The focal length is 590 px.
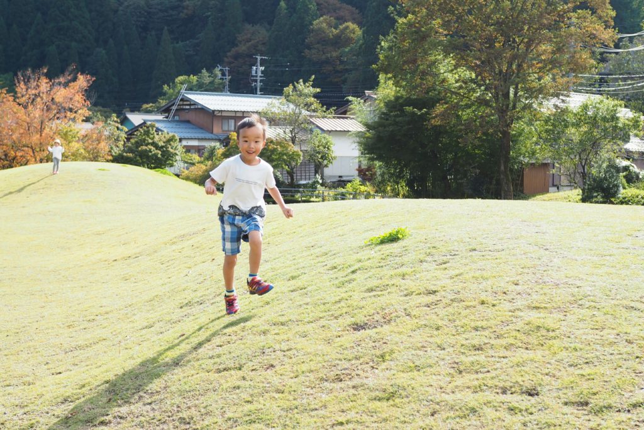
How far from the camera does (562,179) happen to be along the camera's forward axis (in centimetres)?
3538

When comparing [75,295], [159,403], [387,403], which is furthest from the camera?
[75,295]

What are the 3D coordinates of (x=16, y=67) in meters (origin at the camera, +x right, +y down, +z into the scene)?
(-40.14, -19.30, 77.88)

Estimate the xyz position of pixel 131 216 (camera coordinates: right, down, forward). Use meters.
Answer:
(-6.67, 0.07, 20.81)

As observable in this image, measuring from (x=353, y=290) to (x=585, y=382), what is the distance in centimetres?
274

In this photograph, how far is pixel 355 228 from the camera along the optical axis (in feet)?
31.1

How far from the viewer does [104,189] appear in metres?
27.1

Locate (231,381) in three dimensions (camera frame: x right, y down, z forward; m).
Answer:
(-0.71, 1.31, 4.66)

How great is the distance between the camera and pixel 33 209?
898 inches

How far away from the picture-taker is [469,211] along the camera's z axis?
9547 millimetres

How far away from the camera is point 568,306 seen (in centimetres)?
482

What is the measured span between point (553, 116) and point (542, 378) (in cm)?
2576

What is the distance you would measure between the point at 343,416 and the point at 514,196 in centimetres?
2738

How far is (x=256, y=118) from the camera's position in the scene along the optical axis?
595 cm

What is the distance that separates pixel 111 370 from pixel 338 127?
38458mm

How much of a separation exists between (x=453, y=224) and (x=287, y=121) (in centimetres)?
3205

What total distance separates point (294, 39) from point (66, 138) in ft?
131

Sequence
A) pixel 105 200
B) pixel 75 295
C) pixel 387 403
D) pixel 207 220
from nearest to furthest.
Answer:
pixel 387 403, pixel 75 295, pixel 207 220, pixel 105 200

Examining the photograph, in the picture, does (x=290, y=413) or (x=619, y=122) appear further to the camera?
(x=619, y=122)

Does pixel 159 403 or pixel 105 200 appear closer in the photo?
pixel 159 403

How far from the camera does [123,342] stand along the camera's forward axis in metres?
6.61

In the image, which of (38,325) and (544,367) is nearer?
(544,367)

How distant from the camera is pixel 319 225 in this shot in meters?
10.7
